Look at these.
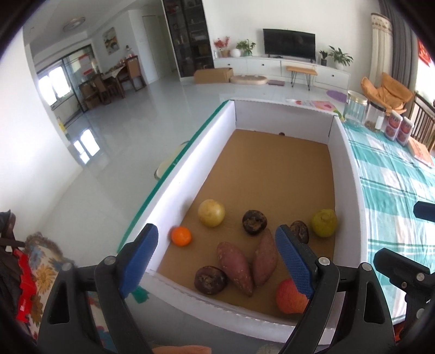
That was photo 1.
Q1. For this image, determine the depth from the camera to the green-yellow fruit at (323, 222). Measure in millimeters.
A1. 221 millimetres

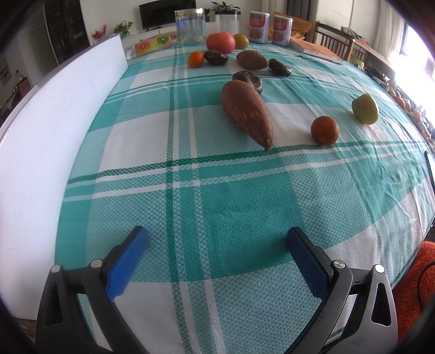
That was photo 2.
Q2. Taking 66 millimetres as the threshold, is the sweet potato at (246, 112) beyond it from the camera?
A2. Yep

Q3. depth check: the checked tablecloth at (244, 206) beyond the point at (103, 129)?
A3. Nope

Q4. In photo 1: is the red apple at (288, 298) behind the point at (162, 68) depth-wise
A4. Nope

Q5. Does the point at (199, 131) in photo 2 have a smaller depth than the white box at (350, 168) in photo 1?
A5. Yep

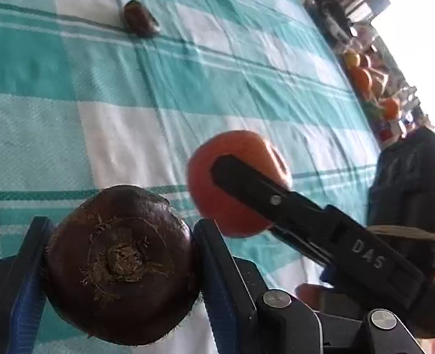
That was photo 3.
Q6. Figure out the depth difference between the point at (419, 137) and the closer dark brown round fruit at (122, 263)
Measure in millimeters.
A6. 124 millimetres

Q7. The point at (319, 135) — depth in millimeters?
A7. 571 millimetres

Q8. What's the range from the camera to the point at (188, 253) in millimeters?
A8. 105 millimetres

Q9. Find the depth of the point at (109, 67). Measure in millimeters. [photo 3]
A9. 315 millimetres

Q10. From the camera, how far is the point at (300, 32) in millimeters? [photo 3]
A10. 743 millimetres

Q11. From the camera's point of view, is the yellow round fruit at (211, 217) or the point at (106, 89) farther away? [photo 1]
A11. The point at (106, 89)

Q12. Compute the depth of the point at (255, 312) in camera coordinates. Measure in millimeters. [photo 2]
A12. 81 millimetres

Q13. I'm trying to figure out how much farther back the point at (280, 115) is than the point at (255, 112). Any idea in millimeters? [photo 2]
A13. 40 millimetres

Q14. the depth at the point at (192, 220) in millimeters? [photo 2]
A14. 116 millimetres

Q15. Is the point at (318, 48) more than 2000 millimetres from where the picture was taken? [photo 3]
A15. Nope

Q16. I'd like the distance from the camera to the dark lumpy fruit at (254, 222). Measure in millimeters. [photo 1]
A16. 264 millimetres

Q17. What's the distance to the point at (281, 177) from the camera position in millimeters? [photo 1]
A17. 346 millimetres

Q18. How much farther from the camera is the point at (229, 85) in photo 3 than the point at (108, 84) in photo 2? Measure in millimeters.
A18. 225 millimetres

